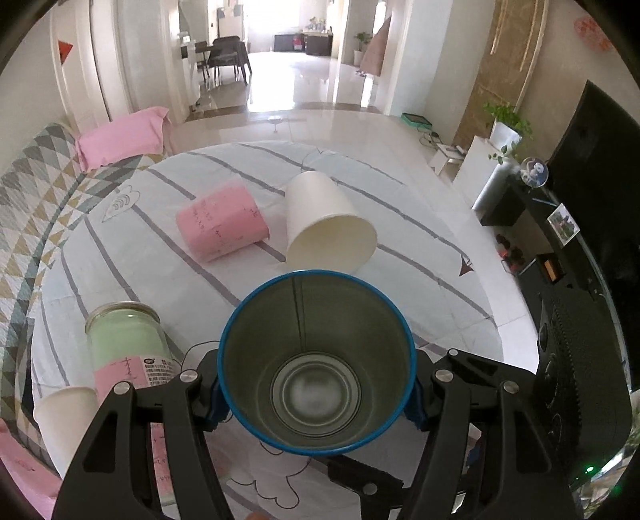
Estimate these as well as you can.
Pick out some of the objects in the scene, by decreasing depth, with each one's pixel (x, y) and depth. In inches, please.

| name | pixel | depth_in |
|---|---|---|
| green box | [414, 120] | 84.5 |
| white cabinet | [477, 169] | 50.6 |
| pink paper packet | [228, 219] | 7.4 |
| white paper cup | [325, 231] | 6.9 |
| pink green can | [127, 341] | 4.5 |

